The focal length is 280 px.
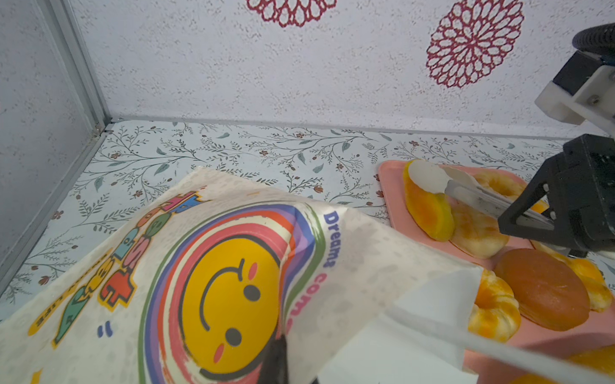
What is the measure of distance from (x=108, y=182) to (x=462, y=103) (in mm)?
715

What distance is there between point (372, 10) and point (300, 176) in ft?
1.000

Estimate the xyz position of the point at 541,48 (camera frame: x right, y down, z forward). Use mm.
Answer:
(452, -263, 593)

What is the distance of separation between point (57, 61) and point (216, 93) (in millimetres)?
272

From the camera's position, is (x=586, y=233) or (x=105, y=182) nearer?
(x=586, y=233)

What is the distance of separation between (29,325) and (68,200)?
1.049 feet

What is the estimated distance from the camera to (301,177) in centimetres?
50.0

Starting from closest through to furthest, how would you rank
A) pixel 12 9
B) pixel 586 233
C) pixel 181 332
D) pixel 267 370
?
pixel 267 370
pixel 181 332
pixel 586 233
pixel 12 9

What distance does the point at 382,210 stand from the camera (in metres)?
0.471

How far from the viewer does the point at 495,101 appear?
26.16 inches

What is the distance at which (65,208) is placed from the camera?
388mm

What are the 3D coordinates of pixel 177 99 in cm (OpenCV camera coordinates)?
(-27.3, -18.1, 57.7)

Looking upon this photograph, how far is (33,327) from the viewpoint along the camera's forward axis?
0.151 meters

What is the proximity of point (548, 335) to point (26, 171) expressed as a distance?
74.7 cm

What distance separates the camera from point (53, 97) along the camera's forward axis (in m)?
0.460

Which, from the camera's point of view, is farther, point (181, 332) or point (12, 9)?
point (12, 9)

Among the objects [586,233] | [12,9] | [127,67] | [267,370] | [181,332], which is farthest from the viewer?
[127,67]

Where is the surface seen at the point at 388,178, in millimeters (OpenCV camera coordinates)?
(140, -22, 516)

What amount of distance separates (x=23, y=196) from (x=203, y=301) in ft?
1.606

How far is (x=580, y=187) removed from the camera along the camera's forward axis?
202 mm

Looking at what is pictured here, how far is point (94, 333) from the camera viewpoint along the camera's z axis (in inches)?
5.12

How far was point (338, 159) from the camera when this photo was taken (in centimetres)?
54.5

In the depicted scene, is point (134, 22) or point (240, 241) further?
point (134, 22)
